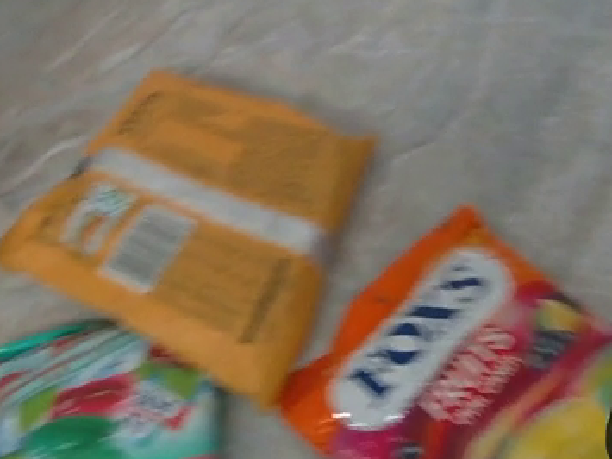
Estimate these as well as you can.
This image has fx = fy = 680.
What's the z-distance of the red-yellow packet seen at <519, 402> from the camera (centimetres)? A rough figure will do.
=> Looks like 28 cm.
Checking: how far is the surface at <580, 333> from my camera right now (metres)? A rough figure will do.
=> It's roughly 0.29 m from the lens.
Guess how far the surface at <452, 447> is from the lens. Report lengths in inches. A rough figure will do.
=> Estimated at 11 in.
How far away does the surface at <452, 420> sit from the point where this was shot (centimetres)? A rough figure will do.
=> Roughly 29 cm.
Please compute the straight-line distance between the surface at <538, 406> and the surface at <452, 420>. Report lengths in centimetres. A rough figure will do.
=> Best guess: 3 cm.
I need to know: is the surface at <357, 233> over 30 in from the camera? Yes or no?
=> no
